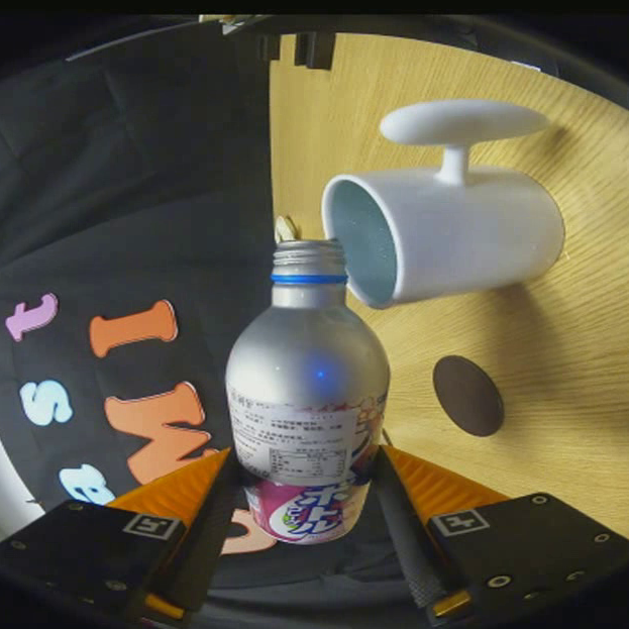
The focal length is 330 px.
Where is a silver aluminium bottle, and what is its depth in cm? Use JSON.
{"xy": [308, 373], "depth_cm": 10.1}
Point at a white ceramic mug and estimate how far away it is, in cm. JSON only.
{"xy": [446, 231], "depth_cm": 8.7}
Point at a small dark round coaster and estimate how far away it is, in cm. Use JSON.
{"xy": [469, 396], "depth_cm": 20.3}
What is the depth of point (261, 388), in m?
0.10
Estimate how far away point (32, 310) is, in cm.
69.1
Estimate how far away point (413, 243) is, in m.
0.09
